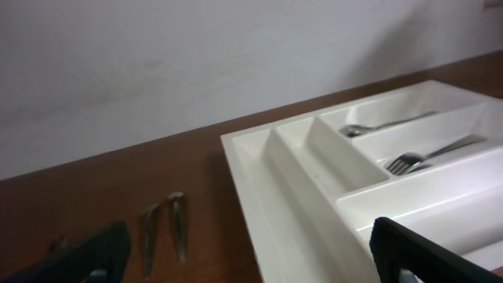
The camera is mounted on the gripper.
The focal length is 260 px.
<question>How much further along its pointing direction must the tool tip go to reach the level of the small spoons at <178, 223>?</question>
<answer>About 19.6 centimetres</answer>
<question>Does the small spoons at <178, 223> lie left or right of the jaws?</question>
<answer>Left</answer>
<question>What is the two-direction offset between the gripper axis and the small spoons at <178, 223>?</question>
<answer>10.2 centimetres left; 18.5 centimetres down</answer>
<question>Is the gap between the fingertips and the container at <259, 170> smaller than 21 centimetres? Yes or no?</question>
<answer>No</answer>
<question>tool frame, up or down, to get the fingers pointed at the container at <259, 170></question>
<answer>Down</answer>
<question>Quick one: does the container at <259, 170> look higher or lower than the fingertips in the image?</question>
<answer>Higher</answer>
